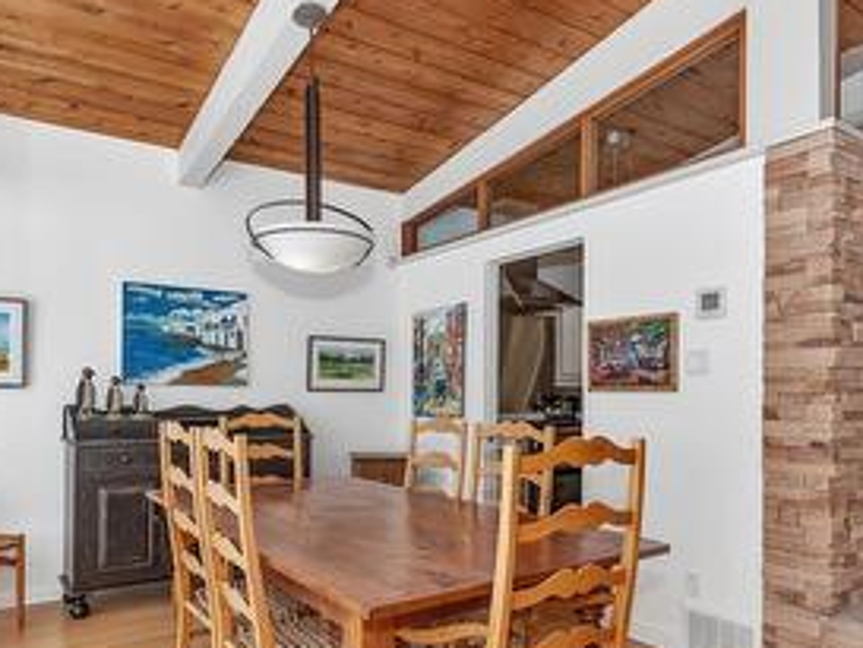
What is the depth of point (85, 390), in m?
3.91
